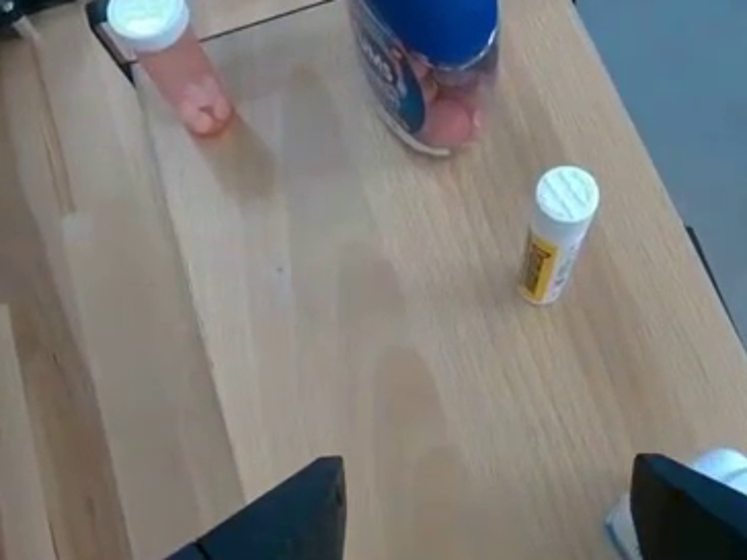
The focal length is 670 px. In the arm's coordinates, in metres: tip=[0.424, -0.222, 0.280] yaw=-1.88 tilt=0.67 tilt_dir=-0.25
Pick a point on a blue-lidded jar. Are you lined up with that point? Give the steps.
Blue-lidded jar: at (425, 37)
Where the gripper would land, going straight down: (482, 533)
Error right in the picture: about -0.018 m
Error up in the picture: about 0.144 m
Picture right, in the arm's axes = (cos(yaw), sin(yaw)) = (cos(-1.88), sin(-1.88)) = (-0.304, -0.953)
Picture up, in the arm's axes = (-sin(yaw), cos(yaw)) = (0.953, -0.304)
Move = error right * picture right + error up * picture up = -0.018 * (-0.304, -0.953) + 0.144 * (0.953, -0.304) = (0.143, -0.027) m
New position = tip + move = (0.424, -0.222) + (0.143, -0.027) = (0.567, -0.249) m
Distance to move = sqrt(0.143^2 + (-0.027)^2) = 0.146 m
Lined up (within 0.02 m)? 0.146 >= 0.02, so no
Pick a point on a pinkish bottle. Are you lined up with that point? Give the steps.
Pinkish bottle: at (169, 42)
Where the gripper would land, going straight down: (482, 533)
Error right in the picture: about -0.109 m
Error up in the picture: about 0.163 m
Picture right, in the arm's axes = (cos(yaw), sin(yaw)) = (cos(-1.88), sin(-1.88)) = (-0.304, -0.953)
Picture up, in the arm's axes = (-sin(yaw), cos(yaw)) = (0.953, -0.304)
Move = error right * picture right + error up * picture up = -0.109 * (-0.304, -0.953) + 0.163 * (0.953, -0.304) = (0.188, 0.054) m
New position = tip + move = (0.424, -0.222) + (0.188, 0.054) = (0.612, -0.168) m
Distance to move = sqrt(0.188^2 + 0.054^2) = 0.196 m
Lined up (within 0.02 m)? 0.196 >= 0.02, so no
